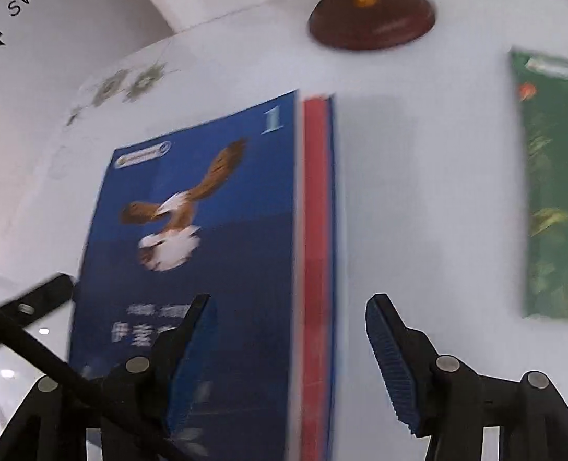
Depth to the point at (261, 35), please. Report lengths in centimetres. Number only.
33.5
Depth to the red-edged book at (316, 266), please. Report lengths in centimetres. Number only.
15.5
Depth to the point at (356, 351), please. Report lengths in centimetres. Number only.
16.4
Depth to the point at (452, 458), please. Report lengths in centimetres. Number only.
4.5
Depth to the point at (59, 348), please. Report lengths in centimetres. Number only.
25.6
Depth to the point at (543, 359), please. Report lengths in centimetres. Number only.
12.0
